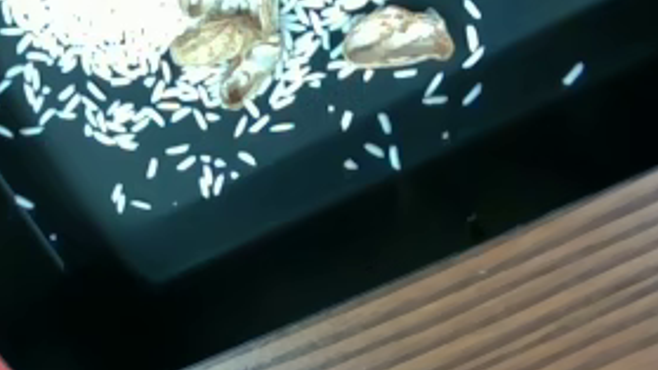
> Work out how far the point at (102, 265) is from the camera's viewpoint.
23.0cm.
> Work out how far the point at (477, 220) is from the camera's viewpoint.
19.8cm.
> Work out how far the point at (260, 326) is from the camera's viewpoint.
20.2cm.
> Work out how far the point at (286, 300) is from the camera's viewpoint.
20.6cm.
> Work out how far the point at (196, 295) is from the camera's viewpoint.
22.5cm.
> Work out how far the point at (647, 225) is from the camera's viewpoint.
23.4cm.
